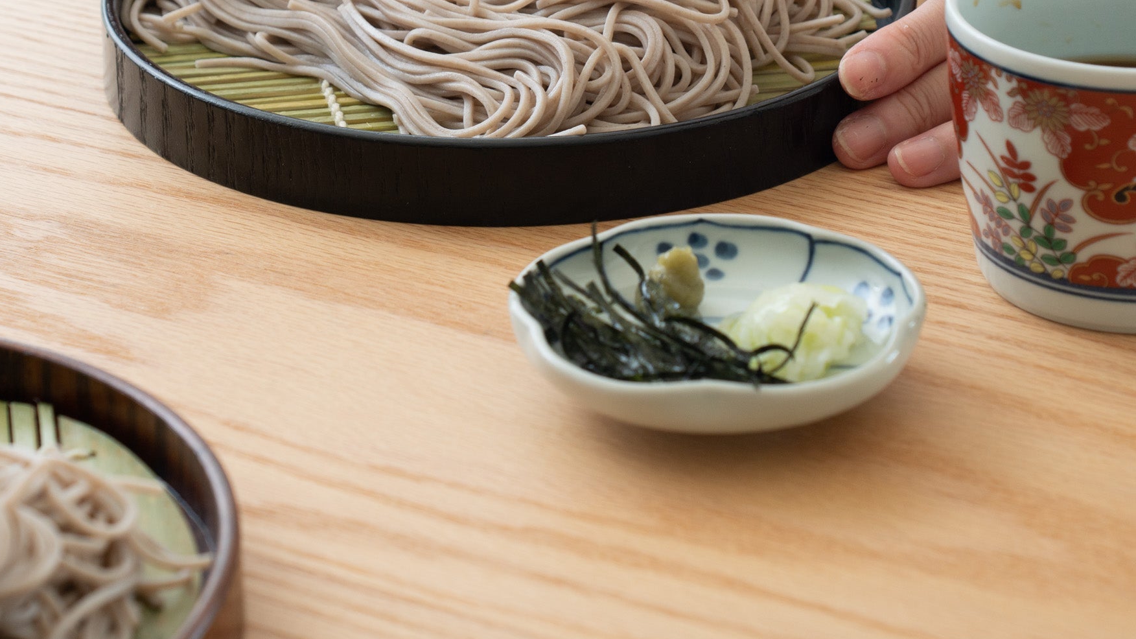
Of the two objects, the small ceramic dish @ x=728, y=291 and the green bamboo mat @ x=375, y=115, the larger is the green bamboo mat.
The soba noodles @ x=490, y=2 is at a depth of 68 centimeters.
